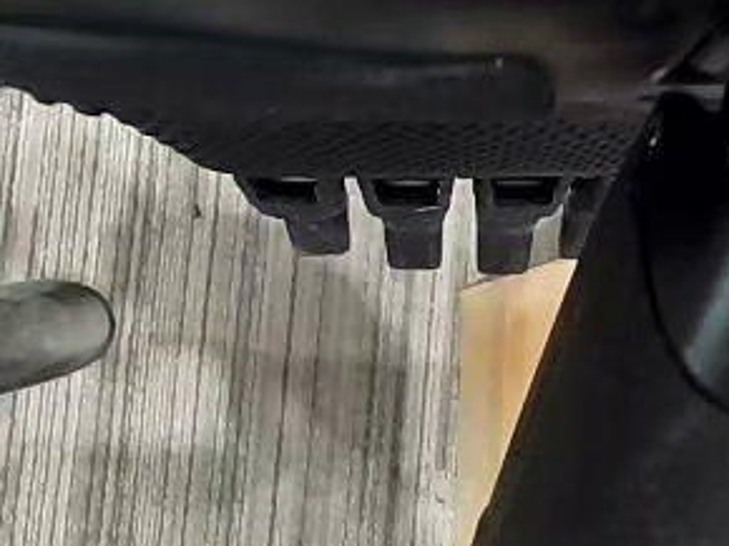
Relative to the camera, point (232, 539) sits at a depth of 54.7 cm.
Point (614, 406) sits 5.8 cm from the camera.
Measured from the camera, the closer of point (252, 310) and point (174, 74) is point (174, 74).
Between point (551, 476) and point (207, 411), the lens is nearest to point (551, 476).
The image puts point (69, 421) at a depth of 53.8 cm.
